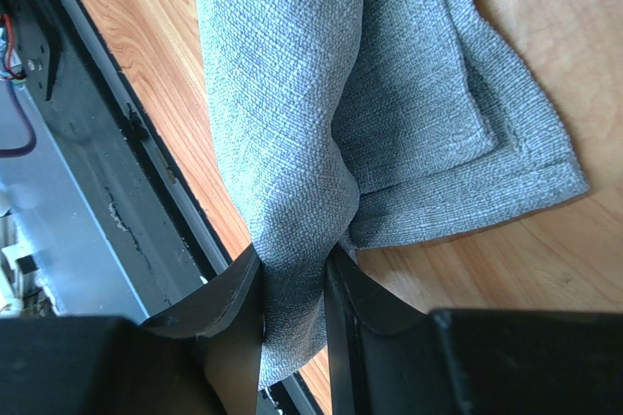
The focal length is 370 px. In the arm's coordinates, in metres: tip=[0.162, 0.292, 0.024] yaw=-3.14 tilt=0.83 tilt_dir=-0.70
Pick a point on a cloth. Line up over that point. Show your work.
Cloth: at (391, 140)
Where the gripper would land: (317, 236)
Gap right in the picture ~ 0.034 m
Gap up in the picture ~ 0.048 m
Picture right, in the arm's axes = (cos(yaw), sin(yaw)) = (cos(-3.14), sin(-3.14)) = (-1.000, -0.002)
Picture up, in the arm's axes = (-sin(yaw), cos(yaw)) = (0.002, -1.000)
Move = gap right * picture right + gap up * picture up = 0.034 * (-1.000, -0.002) + 0.048 * (0.002, -1.000) = (-0.034, -0.048) m
New position = tip + move = (0.162, 0.292) + (-0.034, -0.048) = (0.128, 0.244) m
Distance to move = sqrt((-0.034)**2 + (-0.048)**2) = 0.059 m
Lined up before moving (within 0.02 m)? 0.059 >= 0.02, so no
